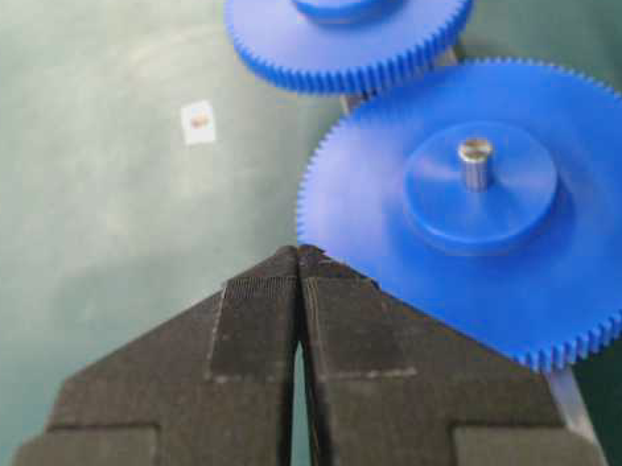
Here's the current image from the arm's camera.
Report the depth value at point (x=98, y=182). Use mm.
390 mm
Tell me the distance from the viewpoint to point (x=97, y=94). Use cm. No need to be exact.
42 cm
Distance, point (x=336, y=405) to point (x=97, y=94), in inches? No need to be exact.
14 in
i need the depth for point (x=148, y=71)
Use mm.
415 mm
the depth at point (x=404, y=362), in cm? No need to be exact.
10 cm
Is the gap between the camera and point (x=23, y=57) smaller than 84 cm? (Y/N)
Y
